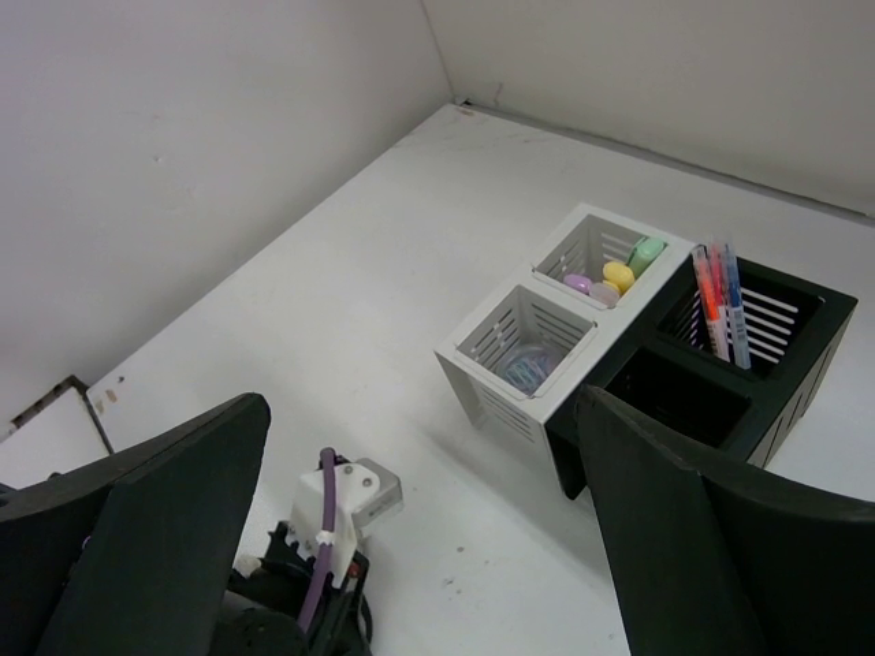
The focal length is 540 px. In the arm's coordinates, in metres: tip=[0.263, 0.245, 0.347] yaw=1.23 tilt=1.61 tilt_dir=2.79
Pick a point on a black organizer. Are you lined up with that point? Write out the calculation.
Black organizer: pixel (661, 368)
Going straight down, the gripper lands at: (562, 654)
Gap right in the image ≈ 0.103 m
Gap up in the image ≈ 0.140 m
Image right, in the arm's axes = (cos(yaw), sin(yaw)) = (cos(1.23), sin(1.23)) = (0.334, 0.942)
Image up, in the arm's axes = (-sin(yaw), cos(yaw)) = (-0.942, 0.334)
Move = gap right × image right + gap up × image up = 0.103 × (0.334, 0.942) + 0.140 × (-0.942, 0.334) = (-0.097, 0.144) m
New position = tip + move = (0.263, 0.245) + (-0.097, 0.144) = (0.166, 0.389) m
Distance to move = √((-0.097)² + 0.144²) = 0.174 m
Lined up (within 0.02 m)? 0.174 ≥ 0.02, so no
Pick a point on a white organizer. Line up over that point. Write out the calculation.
White organizer: pixel (533, 308)
Going straight down, the gripper lands at: (562, 654)
Gap right in the image ≈ 0.026 m, ignoring height (the point only appears left of the landing spot because of the viewpoint)
Gap up in the image ≈ 0.222 m
Image right, in the arm's axes = (cos(yaw), sin(yaw)) = (cos(1.23), sin(1.23)) = (0.334, 0.942)
Image up, in the arm's axes = (-sin(yaw), cos(yaw)) = (-0.942, 0.334)
Move = gap right × image right + gap up × image up = 0.026 × (0.334, 0.942) + 0.222 × (-0.942, 0.334) = (-0.200, 0.099) m
New position = tip + move = (0.263, 0.245) + (-0.200, 0.099) = (0.063, 0.344) m
Distance to move = √((-0.200)² + 0.099²) = 0.223 m
Lined up before the move (within 0.02 m)? 0.223 ≥ 0.02, so no
